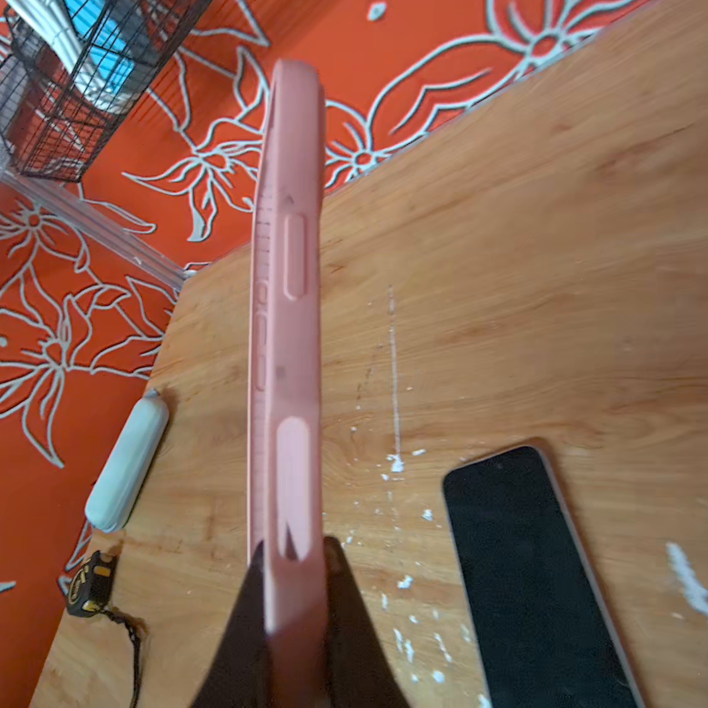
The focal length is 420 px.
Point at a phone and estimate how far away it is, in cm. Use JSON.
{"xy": [554, 659], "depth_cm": 21.6}
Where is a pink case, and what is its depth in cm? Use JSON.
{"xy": [276, 483], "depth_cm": 7.0}
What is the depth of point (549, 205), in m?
0.345
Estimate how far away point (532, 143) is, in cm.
38.8
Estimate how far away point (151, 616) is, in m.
0.479
